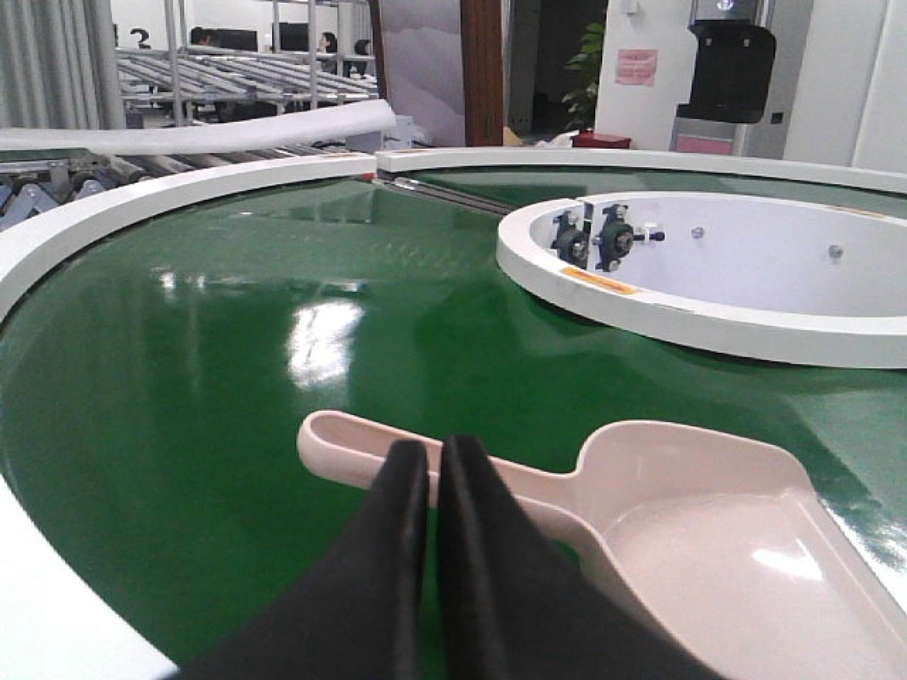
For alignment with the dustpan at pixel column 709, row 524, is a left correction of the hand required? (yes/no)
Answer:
no
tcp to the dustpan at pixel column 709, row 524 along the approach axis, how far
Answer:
Something like 20.9 centimeters.
